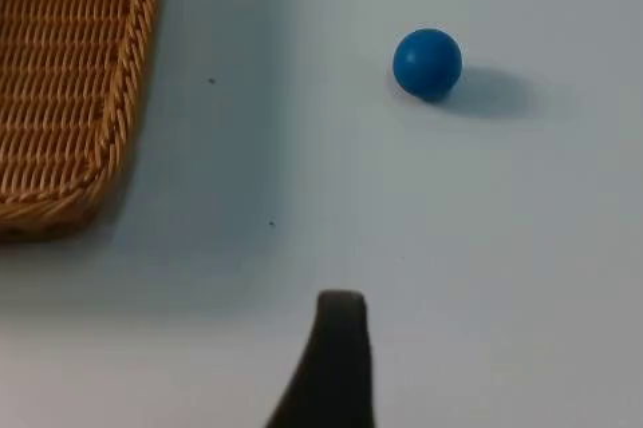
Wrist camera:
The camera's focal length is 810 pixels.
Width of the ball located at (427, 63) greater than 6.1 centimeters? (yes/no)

no

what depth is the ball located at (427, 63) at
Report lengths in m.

0.496 meters

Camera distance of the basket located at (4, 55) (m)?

0.544 meters

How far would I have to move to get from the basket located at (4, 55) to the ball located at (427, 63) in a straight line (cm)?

27.7 centimeters

